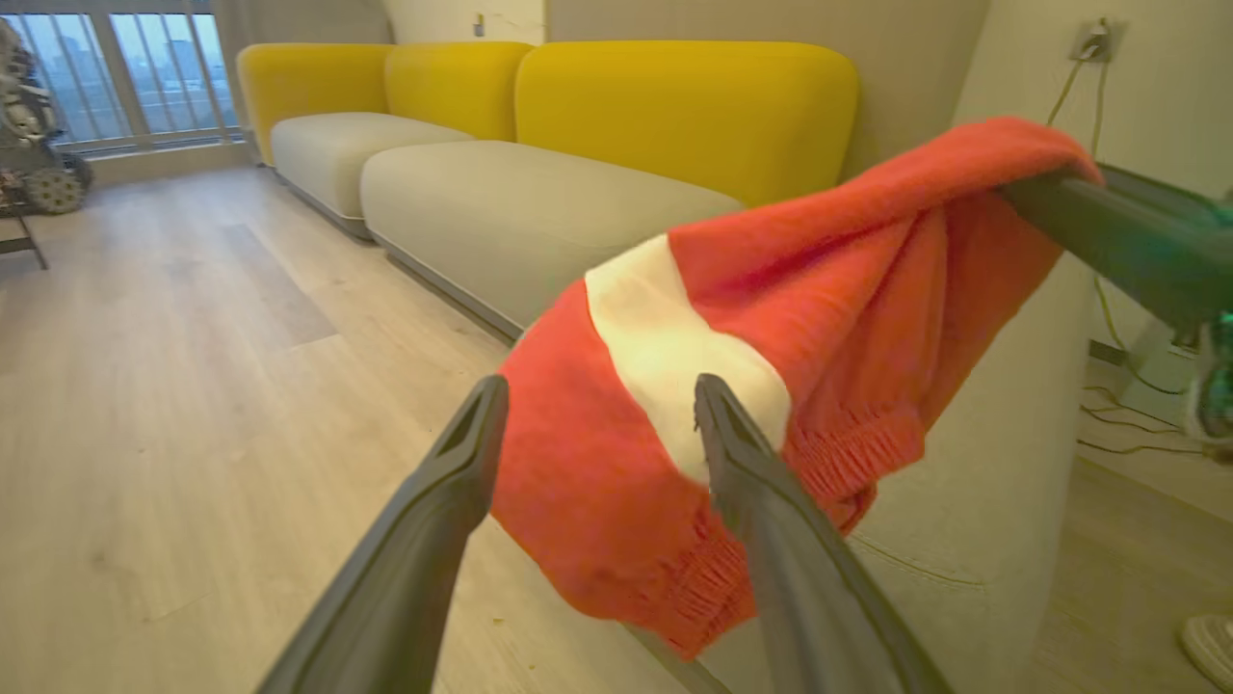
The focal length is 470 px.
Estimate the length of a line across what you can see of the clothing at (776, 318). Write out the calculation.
Physical size ≈ 10.3 cm
Edge pixels: (694, 224), (904, 467)
Size in the image = sqrt((904 - 694)^2 + (467 - 224)^2) = 321 px
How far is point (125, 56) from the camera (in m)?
2.59
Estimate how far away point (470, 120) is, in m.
2.00
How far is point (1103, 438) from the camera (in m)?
0.99
